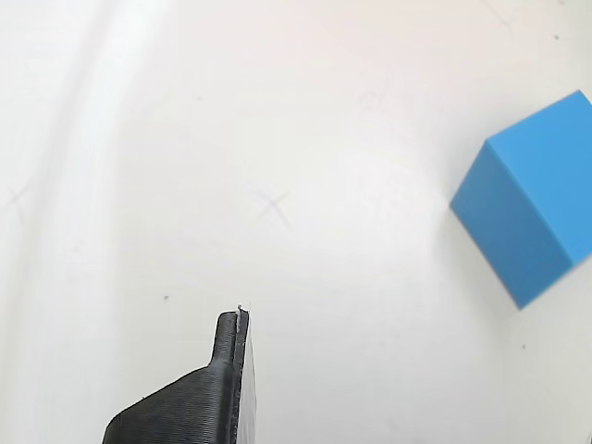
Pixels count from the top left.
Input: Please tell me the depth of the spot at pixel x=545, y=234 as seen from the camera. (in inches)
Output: 7.4 inches
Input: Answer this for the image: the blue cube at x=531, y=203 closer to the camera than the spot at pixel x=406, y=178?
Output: yes
